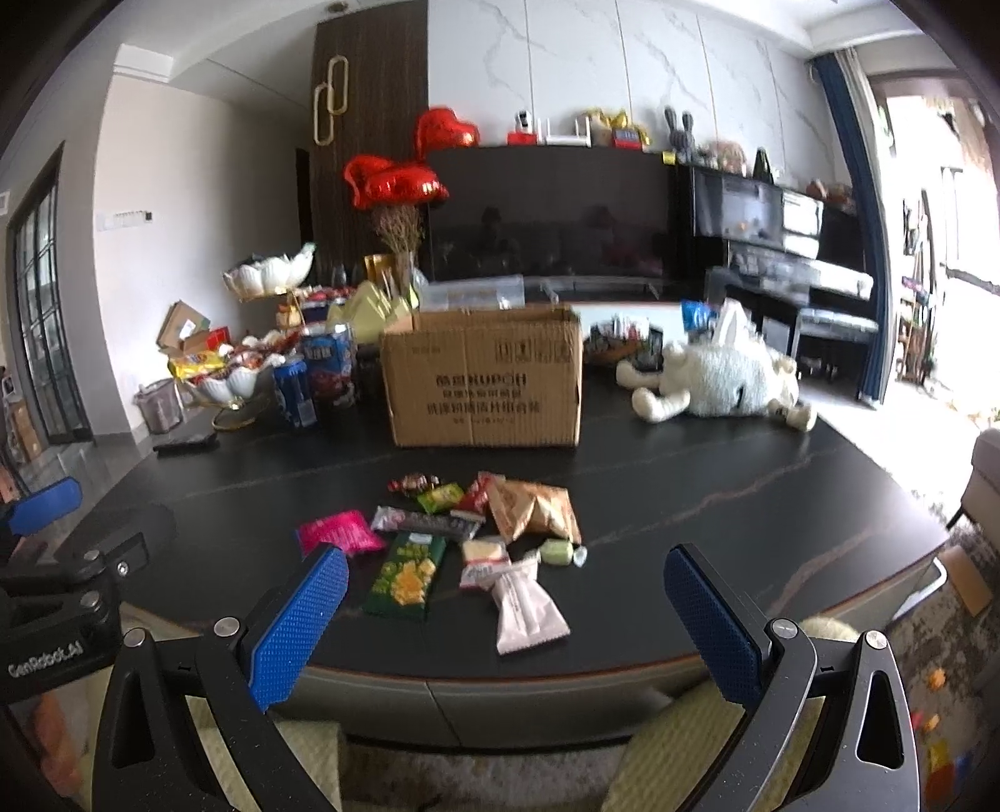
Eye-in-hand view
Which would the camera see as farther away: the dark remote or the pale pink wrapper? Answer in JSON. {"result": "dark remote"}
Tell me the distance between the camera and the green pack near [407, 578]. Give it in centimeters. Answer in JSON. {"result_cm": 28.9}
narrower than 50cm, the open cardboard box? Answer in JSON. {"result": true}
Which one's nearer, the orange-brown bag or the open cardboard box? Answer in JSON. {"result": "orange-brown bag"}
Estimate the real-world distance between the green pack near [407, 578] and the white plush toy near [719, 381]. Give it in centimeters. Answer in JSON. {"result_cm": 49.1}
